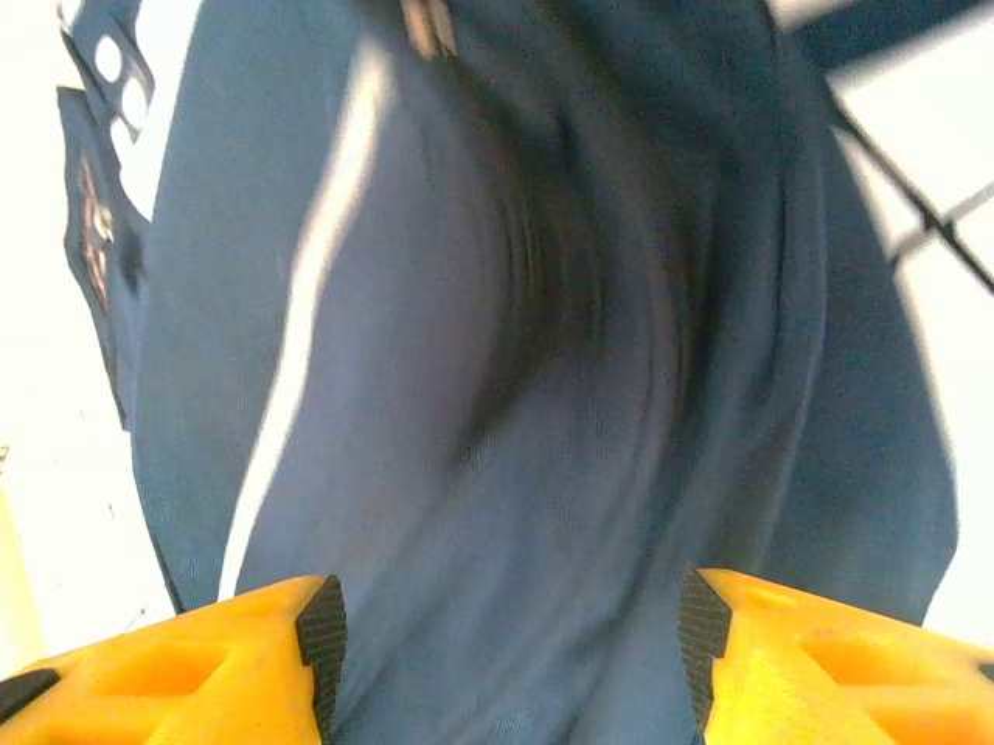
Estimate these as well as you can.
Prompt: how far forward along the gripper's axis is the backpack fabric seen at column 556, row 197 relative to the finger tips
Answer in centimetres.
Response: 12.2 centimetres

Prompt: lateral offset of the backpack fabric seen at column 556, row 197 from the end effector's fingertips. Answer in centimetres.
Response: right 1.6 centimetres

